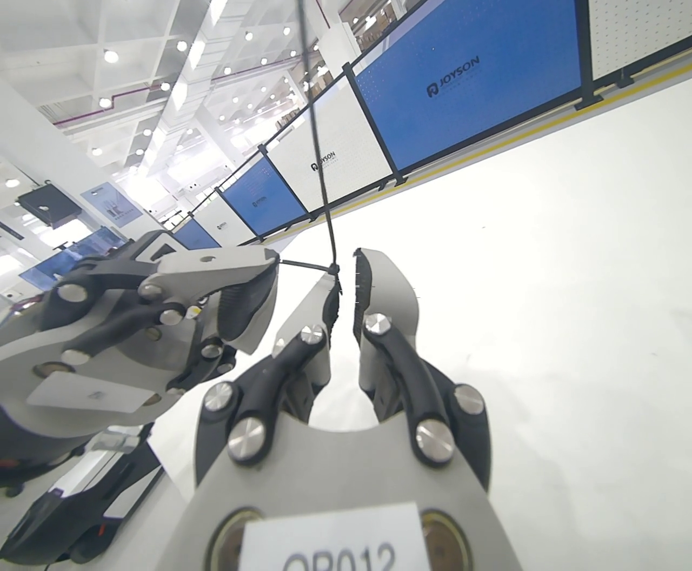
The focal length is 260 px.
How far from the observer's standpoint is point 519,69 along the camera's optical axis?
1.68m

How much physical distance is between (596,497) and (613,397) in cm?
5.1

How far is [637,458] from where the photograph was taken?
0.360ft

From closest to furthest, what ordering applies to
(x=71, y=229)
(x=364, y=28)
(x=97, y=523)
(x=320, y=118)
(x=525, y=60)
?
(x=97, y=523) → (x=525, y=60) → (x=320, y=118) → (x=71, y=229) → (x=364, y=28)

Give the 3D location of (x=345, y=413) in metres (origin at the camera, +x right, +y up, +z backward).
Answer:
(-0.004, -0.122, -0.209)

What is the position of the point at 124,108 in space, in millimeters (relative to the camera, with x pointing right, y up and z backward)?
(-5243, 3777, -5551)

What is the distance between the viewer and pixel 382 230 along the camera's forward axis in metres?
0.45

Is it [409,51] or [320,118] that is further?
[320,118]

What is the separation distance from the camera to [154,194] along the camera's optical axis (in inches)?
238.01

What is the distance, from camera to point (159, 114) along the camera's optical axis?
6.03 m

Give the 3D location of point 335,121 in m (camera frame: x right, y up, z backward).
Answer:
(-0.135, 1.480, -2.379)

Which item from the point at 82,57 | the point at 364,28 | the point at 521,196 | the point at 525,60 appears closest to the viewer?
the point at 521,196

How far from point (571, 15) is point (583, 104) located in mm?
537

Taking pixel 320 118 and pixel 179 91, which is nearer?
pixel 320 118

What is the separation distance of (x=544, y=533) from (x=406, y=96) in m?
2.54

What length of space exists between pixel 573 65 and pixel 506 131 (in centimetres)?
50.0

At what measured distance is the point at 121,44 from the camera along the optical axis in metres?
4.59

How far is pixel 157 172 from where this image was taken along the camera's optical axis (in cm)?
630.8

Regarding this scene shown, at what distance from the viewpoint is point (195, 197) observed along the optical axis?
21.337 ft

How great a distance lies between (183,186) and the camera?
20.936ft

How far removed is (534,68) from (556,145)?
201.9 centimetres

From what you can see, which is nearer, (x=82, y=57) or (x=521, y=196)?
(x=521, y=196)

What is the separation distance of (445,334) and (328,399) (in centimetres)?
12.5
